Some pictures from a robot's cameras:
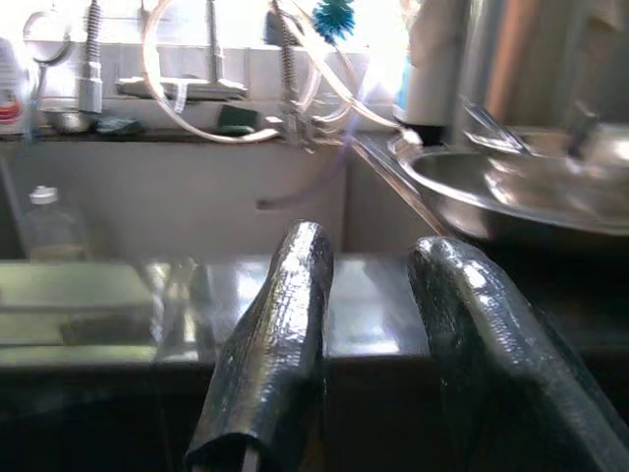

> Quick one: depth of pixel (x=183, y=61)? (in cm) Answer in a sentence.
Along the camera's viewing axis, pixel (x=183, y=61) is 60.9 cm out.
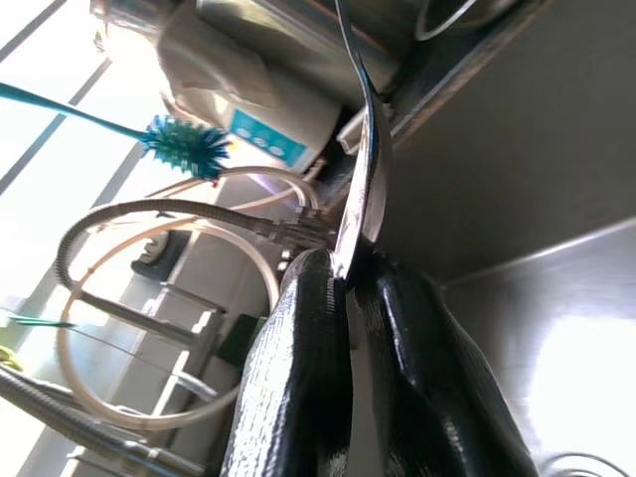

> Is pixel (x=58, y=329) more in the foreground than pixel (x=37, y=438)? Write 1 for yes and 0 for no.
1
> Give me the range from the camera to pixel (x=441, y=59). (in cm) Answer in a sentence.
Along the camera's viewing axis, pixel (x=441, y=59) is 33.2 cm out.
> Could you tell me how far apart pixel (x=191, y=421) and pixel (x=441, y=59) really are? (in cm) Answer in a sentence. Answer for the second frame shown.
The real-world distance between pixel (x=191, y=421) and pixel (x=441, y=59) is approximately 41.4 cm.
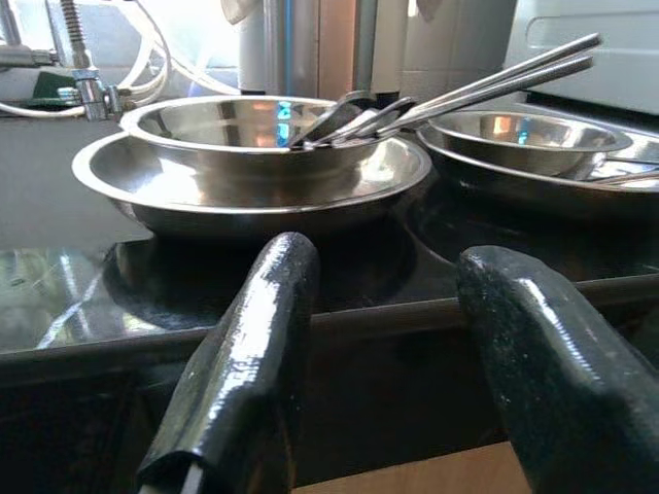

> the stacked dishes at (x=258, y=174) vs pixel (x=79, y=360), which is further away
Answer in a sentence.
Between pixel (x=79, y=360) and the stacked dishes at (x=258, y=174), the one that lies farther from the camera is the stacked dishes at (x=258, y=174).
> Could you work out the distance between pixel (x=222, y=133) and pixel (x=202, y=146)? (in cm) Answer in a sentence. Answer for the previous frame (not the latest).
The actual distance between pixel (x=222, y=133) and pixel (x=202, y=146) is close to 2.4 cm.
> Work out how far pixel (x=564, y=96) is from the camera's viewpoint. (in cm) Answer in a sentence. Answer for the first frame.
The distance between the lens and pixel (x=564, y=96) is 41.2 cm.
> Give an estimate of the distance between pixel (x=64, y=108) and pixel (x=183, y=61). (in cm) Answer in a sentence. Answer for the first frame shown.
A string stretched from pixel (x=64, y=108) to pixel (x=183, y=61) would measure 19.3 cm.
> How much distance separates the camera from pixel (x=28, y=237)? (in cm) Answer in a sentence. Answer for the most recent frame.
Pixel (x=28, y=237) appears at a camera distance of 21.0 cm.
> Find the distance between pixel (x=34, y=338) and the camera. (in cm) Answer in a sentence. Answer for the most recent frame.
The distance between the lens and pixel (x=34, y=338) is 14.4 cm.
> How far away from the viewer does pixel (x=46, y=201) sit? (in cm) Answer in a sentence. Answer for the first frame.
Seen from the camera, pixel (x=46, y=201) lies at a depth of 54.1 cm.
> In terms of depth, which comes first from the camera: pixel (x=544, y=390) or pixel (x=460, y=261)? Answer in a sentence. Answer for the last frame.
In the comparison between pixel (x=544, y=390) and pixel (x=460, y=261), the closer to the camera is pixel (x=544, y=390).
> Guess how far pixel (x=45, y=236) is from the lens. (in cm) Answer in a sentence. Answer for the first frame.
Measured from the camera, pixel (x=45, y=236) is 56.3 cm away.
